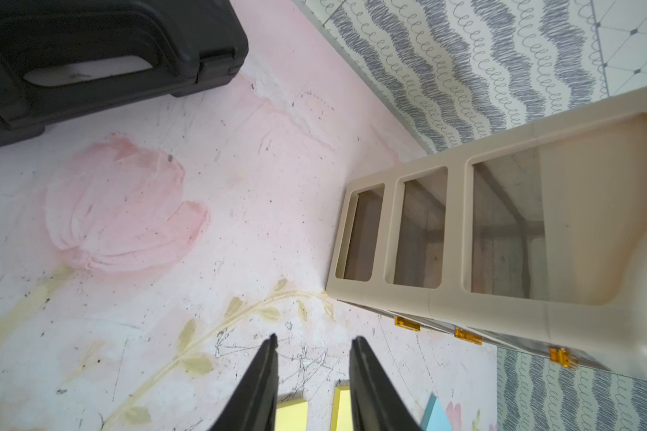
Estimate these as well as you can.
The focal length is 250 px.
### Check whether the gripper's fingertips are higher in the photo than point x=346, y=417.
yes

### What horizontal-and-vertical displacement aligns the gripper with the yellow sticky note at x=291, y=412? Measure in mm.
left by 24 mm / down by 205 mm

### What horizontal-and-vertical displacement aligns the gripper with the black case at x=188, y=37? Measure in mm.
left by 96 mm / up by 116 mm

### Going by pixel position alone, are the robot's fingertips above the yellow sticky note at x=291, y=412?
yes

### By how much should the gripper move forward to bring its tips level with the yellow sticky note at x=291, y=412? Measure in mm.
81 mm

